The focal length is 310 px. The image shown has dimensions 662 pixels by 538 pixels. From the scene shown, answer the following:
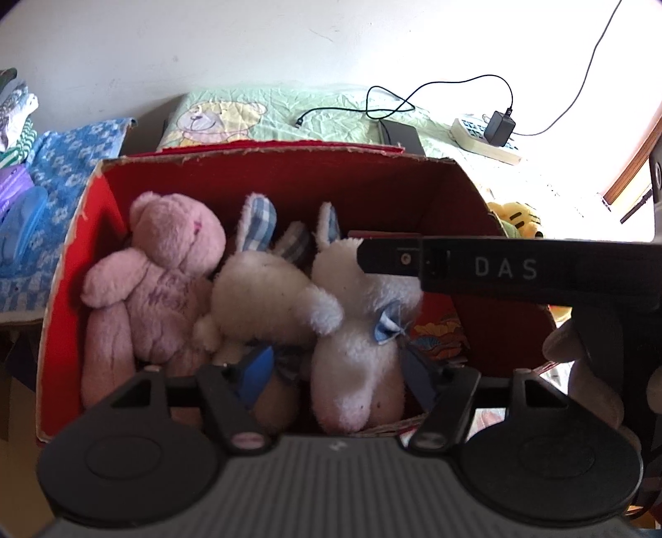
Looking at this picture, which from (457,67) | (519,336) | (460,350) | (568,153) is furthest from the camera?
(568,153)

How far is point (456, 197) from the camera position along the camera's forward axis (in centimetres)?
24.6

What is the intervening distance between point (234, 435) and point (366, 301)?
110 mm

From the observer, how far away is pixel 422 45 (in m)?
0.510

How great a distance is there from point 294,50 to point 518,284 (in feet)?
2.014

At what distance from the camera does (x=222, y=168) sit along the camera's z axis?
20.4 cm

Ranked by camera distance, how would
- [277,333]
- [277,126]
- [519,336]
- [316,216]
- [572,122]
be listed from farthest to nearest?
[572,122]
[277,126]
[316,216]
[519,336]
[277,333]

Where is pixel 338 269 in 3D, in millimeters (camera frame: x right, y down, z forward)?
(4, 0, 167)

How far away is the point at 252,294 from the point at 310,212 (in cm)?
11.4

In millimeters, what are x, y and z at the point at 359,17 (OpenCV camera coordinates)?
(49, -486, 448)

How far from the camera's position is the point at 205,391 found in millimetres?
80

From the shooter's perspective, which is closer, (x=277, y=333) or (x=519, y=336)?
(x=277, y=333)

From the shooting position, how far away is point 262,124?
452 millimetres

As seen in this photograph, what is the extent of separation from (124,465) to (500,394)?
105mm

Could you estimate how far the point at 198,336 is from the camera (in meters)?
0.169

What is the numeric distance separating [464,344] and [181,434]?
233mm

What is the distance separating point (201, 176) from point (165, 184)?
0.029 meters

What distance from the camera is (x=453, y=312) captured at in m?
0.255

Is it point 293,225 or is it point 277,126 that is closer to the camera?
point 293,225

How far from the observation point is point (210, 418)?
70 millimetres

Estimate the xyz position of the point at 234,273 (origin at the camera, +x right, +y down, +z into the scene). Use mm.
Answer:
(-58, 3, 178)

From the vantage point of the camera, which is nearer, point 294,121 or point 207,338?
point 207,338

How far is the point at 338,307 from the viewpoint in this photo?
0.158 metres
